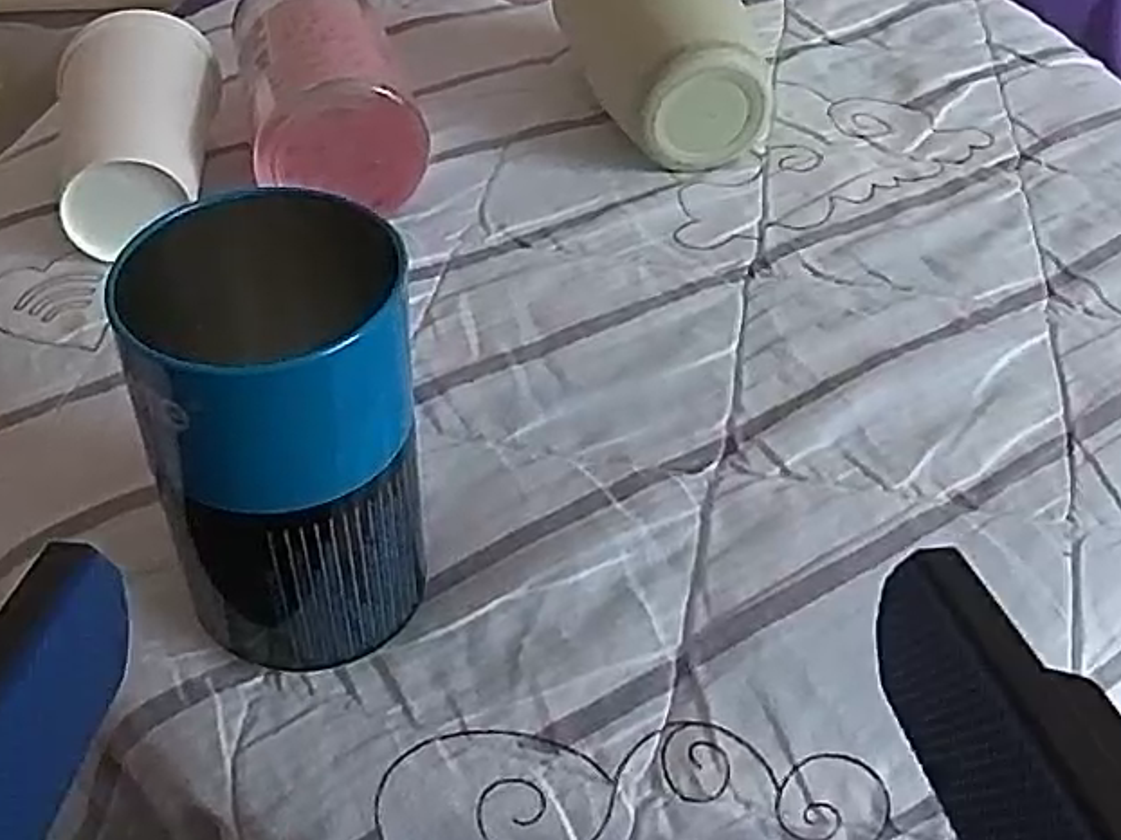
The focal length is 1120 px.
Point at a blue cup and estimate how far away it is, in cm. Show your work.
Pixel: (251, 307)
Edge pixels: (144, 437), (412, 421)
Apparent span = √((412 − 144)² + (437 − 421)²) = 268 px
Physical span ≈ 5.9 cm
Depth = focal length × physical span / apparent span = 1120 × 5.9 / 268 = 24.7 cm
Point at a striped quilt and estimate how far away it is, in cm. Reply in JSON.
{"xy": [622, 828], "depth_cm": 24.7}
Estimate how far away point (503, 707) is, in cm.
26.4
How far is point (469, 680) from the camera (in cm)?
27.2
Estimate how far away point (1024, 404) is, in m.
0.33
